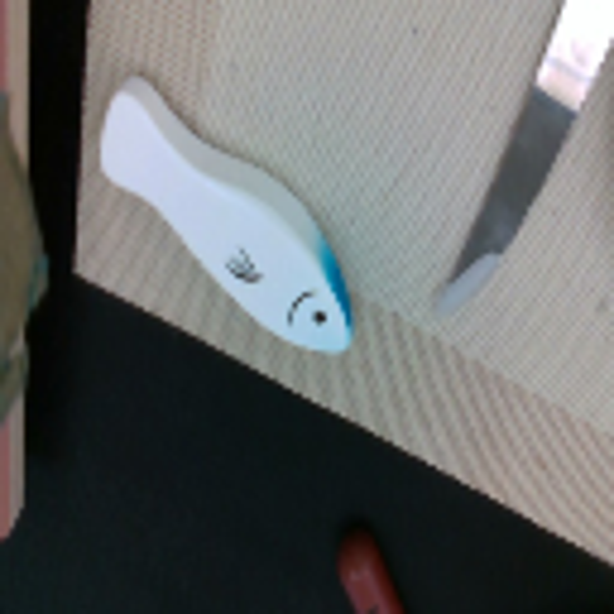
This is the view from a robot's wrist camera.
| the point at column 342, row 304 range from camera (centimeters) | 23.1 |
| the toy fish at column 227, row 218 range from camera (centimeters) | 22.3 |
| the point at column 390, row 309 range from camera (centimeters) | 23.8 |
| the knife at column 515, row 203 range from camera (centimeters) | 20.8 |
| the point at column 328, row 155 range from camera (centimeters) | 21.7 |
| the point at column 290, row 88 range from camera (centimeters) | 21.1 |
